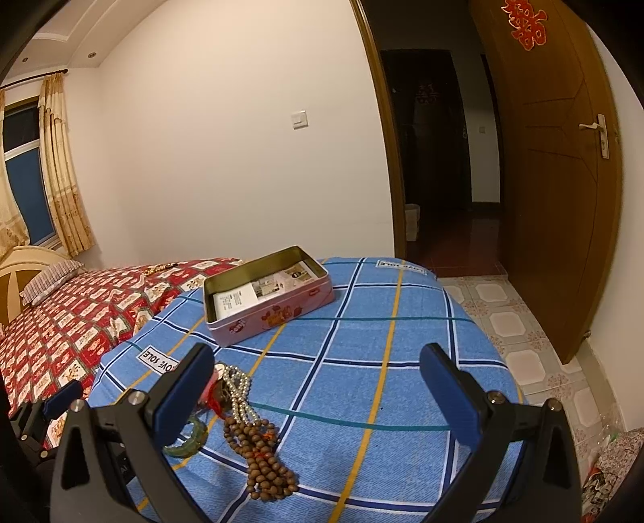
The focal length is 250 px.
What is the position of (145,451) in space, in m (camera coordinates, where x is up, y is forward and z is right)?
(-0.047, 0.041, -0.045)

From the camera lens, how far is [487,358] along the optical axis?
0.689 ft

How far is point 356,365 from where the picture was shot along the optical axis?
0.265m

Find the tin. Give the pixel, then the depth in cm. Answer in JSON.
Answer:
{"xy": [270, 314], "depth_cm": 34.7}

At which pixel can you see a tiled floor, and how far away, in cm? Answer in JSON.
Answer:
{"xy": [515, 322], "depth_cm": 94.6}

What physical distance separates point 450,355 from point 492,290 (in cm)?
137.0

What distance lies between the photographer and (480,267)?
1476mm

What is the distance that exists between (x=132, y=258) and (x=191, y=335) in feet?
7.626

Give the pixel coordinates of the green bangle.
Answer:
(193, 441)

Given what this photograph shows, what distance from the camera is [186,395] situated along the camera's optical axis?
7.6 cm

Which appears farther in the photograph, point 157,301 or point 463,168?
point 463,168

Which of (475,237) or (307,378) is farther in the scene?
(475,237)

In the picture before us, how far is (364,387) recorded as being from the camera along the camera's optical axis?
9.24 inches

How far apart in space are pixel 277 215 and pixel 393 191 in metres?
0.712

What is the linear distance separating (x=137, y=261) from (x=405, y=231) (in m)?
2.424

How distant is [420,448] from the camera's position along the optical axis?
15.6 cm

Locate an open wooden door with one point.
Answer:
(563, 181)

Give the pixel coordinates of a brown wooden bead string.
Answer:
(262, 454)

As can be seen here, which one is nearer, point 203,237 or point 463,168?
point 203,237

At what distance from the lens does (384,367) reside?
0.825 feet

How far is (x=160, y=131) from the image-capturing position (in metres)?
1.331

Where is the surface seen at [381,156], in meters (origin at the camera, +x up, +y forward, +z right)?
(0.631, 1.175, 0.356)
